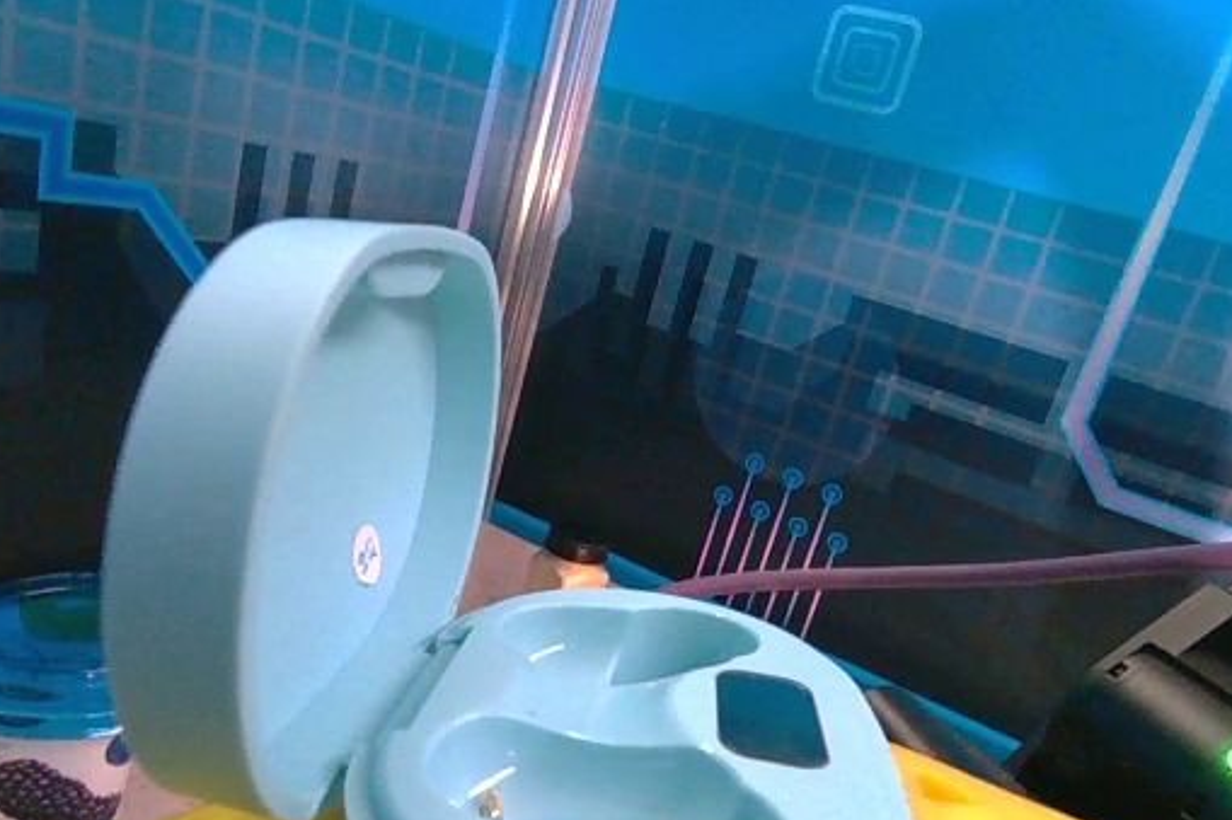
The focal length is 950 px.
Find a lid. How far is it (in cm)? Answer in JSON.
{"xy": [306, 472], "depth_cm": 6.8}
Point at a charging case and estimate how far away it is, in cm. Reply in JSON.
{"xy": [628, 811], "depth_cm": 6.6}
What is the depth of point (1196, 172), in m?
0.660
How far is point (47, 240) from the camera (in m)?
0.520
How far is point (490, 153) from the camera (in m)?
0.826
